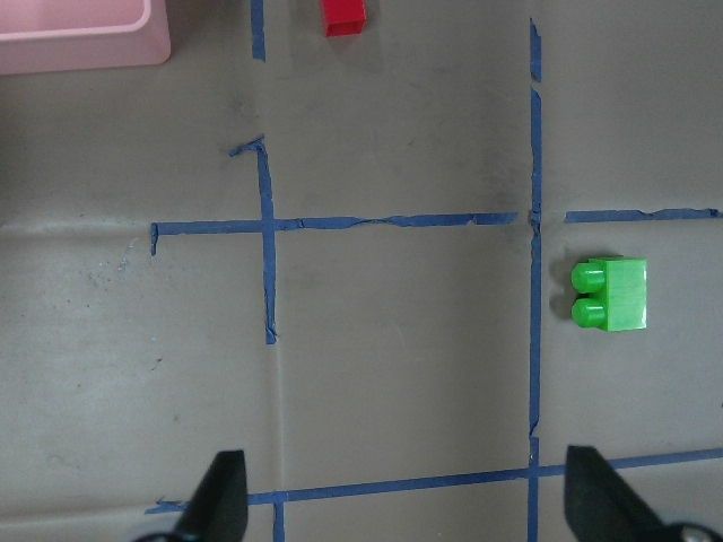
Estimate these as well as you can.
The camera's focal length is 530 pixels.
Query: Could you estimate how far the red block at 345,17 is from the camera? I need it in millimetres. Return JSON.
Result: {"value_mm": 402}
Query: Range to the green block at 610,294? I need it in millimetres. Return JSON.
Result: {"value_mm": 454}
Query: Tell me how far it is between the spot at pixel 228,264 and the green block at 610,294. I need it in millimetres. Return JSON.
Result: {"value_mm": 328}
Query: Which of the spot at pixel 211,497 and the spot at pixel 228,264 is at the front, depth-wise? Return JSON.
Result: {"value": "spot at pixel 211,497"}
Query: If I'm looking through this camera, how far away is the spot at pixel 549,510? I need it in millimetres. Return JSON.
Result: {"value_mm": 504}
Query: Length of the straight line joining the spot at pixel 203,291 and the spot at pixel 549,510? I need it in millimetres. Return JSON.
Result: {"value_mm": 383}
